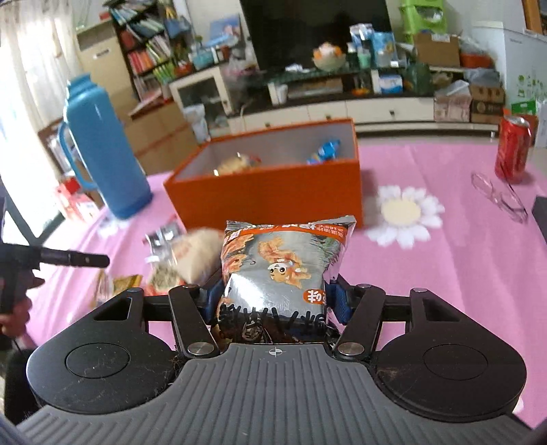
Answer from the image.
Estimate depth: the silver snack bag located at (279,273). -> 11.0 cm
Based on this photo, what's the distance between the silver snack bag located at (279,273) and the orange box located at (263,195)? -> 22.5 cm
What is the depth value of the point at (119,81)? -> 185.0 cm
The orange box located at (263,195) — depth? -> 32.7 cm
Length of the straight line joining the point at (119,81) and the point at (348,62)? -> 207.2 cm
